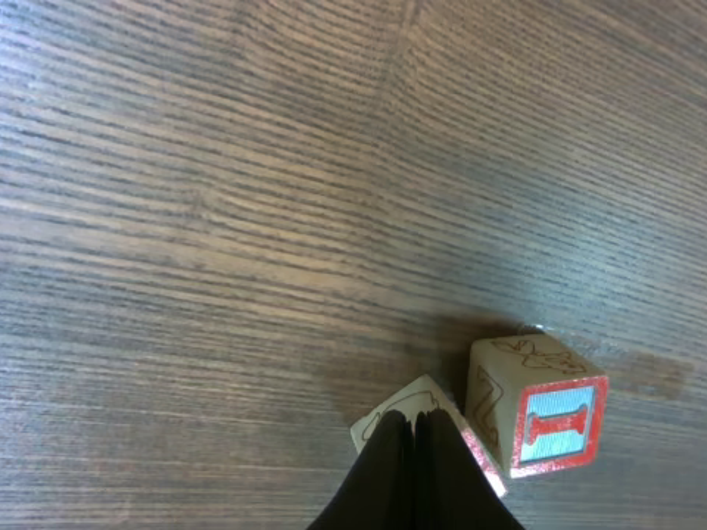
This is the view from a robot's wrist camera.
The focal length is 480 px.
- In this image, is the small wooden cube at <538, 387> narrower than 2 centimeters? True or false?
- False.
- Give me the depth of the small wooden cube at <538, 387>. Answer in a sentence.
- It's about 12.9 centimeters away.
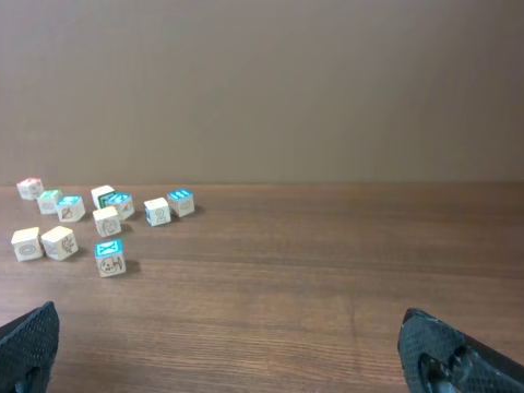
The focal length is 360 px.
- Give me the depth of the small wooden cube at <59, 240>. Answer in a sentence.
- It's about 44.7 centimeters away.
